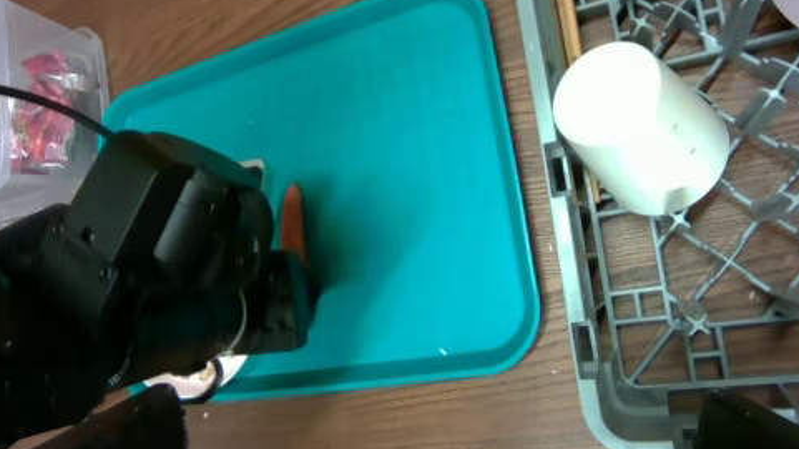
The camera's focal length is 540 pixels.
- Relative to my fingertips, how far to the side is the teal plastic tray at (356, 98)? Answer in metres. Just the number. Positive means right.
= -0.071
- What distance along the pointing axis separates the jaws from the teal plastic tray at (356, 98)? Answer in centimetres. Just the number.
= 37.5
